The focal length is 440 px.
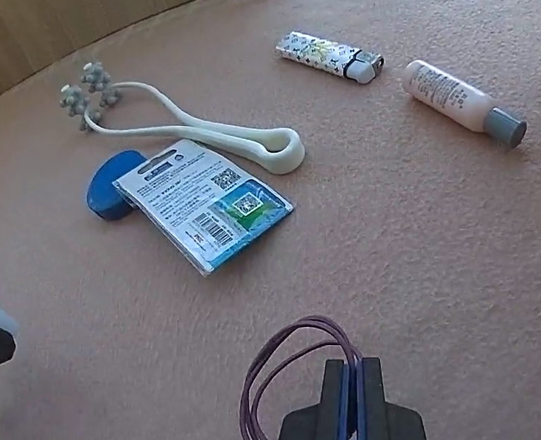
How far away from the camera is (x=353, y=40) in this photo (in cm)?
28.7

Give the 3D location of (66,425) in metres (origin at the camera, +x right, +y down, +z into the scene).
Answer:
(-0.125, 0.114, 0.220)

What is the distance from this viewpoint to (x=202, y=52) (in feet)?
1.182

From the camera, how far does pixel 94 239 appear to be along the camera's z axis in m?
0.287

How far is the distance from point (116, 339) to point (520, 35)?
30.5 centimetres

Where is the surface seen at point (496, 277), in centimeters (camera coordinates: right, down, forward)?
(9.3, 2.3, 16.6)

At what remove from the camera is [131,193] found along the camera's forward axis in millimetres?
259

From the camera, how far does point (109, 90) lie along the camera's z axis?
0.361 meters

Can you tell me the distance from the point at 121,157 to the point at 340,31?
17.8cm

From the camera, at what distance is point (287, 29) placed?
0.326 metres

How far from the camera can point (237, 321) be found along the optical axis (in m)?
0.207

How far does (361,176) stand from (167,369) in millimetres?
138

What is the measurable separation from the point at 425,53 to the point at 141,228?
0.680ft

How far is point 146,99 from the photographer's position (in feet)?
1.165

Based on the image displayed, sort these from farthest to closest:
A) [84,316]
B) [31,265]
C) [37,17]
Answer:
[37,17]
[31,265]
[84,316]

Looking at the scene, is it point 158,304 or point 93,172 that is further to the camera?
point 93,172

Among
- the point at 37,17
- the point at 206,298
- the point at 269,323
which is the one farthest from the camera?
the point at 37,17

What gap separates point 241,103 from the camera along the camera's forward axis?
296mm

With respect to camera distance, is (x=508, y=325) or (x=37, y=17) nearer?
(x=508, y=325)

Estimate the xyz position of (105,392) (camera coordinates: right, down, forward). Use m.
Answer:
(-0.094, 0.091, 0.220)

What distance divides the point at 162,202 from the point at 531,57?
23.2 centimetres

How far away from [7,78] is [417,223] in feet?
2.089

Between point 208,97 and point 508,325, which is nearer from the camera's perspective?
point 508,325
